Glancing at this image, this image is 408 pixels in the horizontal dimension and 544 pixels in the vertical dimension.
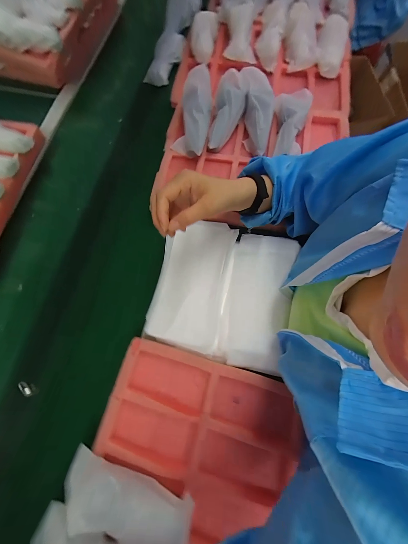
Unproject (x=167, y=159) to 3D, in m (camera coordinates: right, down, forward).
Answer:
(-0.090, -0.273, 0.504)

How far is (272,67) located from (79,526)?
3.323 ft

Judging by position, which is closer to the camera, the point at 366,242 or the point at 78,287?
the point at 366,242

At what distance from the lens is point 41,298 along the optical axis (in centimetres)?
56.1

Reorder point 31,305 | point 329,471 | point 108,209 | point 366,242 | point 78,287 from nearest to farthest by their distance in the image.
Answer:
1. point 329,471
2. point 366,242
3. point 31,305
4. point 78,287
5. point 108,209

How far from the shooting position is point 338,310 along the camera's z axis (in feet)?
0.89

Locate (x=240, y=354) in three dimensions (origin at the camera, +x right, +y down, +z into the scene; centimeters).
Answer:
(6.6, 14.9, 37.6)

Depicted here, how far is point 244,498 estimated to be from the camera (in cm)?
32.3

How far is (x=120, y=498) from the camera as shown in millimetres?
294

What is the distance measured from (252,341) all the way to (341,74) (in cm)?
74.9

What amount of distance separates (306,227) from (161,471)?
49.0 centimetres

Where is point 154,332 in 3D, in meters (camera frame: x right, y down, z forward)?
(-0.092, 0.111, 0.383)

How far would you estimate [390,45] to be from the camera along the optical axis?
98.5 centimetres

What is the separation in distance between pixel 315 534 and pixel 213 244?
1.230 feet

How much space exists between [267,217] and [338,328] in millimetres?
209

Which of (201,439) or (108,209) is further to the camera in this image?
(108,209)

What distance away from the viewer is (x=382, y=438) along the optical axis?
14.5 cm

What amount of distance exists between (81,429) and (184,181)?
0.71 m

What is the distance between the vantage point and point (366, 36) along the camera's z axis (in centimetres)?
90.9

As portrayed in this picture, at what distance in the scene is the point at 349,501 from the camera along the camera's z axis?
14.1cm

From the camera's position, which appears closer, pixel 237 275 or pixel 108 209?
pixel 237 275

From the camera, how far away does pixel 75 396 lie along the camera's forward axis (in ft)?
1.94

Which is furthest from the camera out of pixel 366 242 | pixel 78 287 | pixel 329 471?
pixel 78 287
